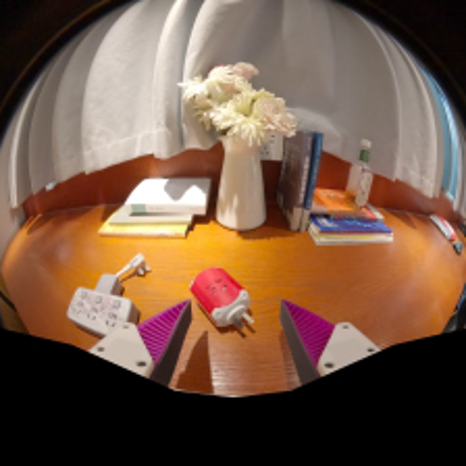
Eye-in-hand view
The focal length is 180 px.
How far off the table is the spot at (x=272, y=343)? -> Measured up from the table, the spot at (x=272, y=343) is at 0.0cm.
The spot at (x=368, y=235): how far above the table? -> The spot at (x=368, y=235) is 1.6cm above the table.
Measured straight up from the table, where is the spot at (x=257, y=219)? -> Relative to the table, the height of the spot at (x=257, y=219) is 2.3cm.
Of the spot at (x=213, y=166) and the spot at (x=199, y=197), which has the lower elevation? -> The one that's lower is the spot at (x=199, y=197).
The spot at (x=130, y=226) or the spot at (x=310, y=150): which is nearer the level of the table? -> Of the spot at (x=130, y=226) and the spot at (x=310, y=150), the spot at (x=130, y=226) is lower.
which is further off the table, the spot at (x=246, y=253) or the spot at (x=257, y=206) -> The one that's higher is the spot at (x=257, y=206).
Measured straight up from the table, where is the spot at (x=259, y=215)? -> Relative to the table, the height of the spot at (x=259, y=215) is 3.0cm.
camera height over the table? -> The lens's height over the table is 25.0cm.
